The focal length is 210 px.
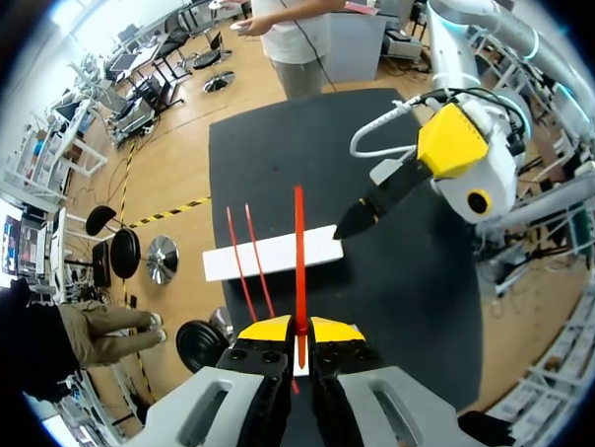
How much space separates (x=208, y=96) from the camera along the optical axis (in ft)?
5.714

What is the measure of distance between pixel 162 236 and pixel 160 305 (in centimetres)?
55.3

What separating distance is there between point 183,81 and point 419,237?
2958 millimetres

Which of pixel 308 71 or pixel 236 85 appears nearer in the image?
pixel 308 71

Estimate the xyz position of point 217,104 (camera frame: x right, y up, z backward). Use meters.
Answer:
(-0.787, 1.161, -1.685)

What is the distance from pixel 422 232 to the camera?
0.469m

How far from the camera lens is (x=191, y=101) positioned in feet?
5.784

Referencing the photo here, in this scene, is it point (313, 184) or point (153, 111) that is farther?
point (153, 111)

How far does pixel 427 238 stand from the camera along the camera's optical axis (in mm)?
463

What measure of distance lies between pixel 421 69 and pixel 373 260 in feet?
8.317

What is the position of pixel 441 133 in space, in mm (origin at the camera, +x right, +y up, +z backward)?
(85, 54, -94)

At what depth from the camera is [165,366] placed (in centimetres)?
117.2

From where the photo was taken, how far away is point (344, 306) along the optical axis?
452mm

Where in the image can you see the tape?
(299, 251)

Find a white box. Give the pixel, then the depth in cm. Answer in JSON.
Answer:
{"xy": [269, 252], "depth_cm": 39.0}

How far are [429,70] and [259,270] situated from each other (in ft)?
9.154

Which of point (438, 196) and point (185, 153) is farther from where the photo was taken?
point (185, 153)

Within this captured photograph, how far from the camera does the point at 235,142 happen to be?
590 millimetres

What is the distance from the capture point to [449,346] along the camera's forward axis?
1.251ft
